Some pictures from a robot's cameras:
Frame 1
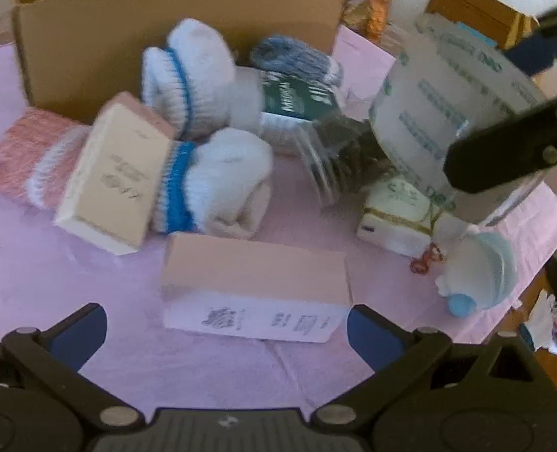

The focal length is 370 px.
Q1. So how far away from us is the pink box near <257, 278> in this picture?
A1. 14.9 cm

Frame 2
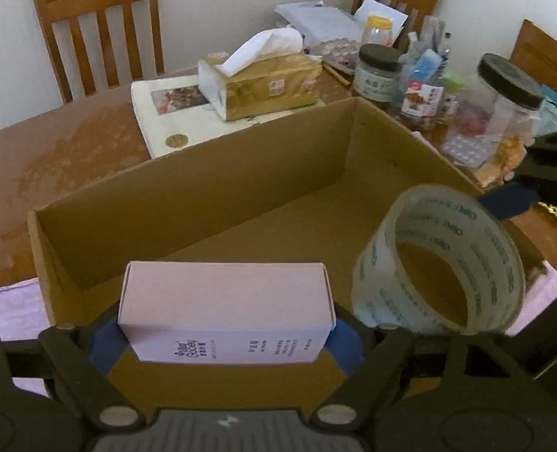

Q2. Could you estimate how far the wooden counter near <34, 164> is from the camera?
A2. 38.6 cm

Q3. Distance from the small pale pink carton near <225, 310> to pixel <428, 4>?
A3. 133.3 cm

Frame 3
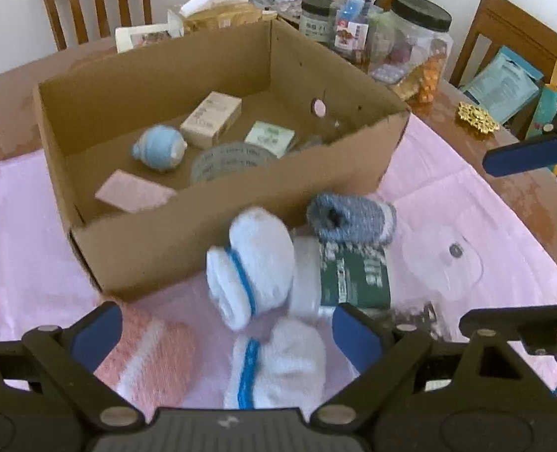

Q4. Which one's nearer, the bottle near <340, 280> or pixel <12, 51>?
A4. the bottle near <340, 280>

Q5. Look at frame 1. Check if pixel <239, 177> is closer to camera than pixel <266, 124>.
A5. yes

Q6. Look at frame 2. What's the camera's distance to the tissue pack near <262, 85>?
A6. 40.6 cm

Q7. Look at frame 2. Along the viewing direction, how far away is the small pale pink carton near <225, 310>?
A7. 12.2 cm

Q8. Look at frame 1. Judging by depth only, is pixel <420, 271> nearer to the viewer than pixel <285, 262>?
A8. no

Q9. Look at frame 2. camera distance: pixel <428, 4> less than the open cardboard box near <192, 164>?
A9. no

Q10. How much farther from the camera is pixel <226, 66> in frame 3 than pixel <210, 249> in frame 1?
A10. 26.3 cm

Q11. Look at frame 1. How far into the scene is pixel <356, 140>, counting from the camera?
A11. 20.8 cm

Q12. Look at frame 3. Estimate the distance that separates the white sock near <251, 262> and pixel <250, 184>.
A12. 5.2 cm

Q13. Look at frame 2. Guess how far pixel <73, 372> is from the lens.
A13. 6.7 cm

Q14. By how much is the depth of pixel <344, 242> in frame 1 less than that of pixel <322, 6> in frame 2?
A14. 97.6 cm

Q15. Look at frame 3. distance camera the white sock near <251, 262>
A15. 24.2 cm

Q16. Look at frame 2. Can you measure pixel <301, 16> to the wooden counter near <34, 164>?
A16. 101.3 cm

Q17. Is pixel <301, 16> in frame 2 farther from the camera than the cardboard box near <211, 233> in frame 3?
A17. yes

